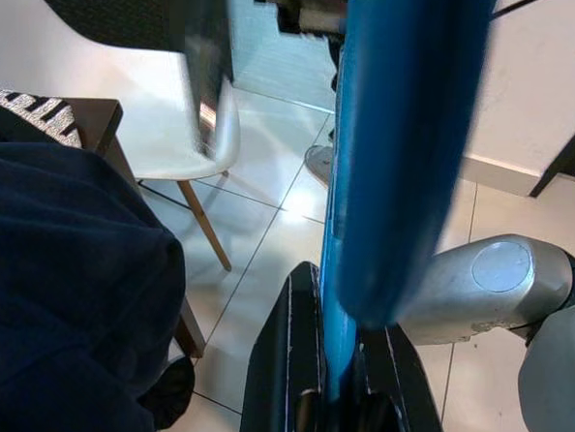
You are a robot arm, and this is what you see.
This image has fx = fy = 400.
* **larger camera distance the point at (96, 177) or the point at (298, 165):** the point at (298, 165)
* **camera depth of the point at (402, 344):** 7.5cm
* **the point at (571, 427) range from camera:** 22.7cm
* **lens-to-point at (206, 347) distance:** 96.4cm
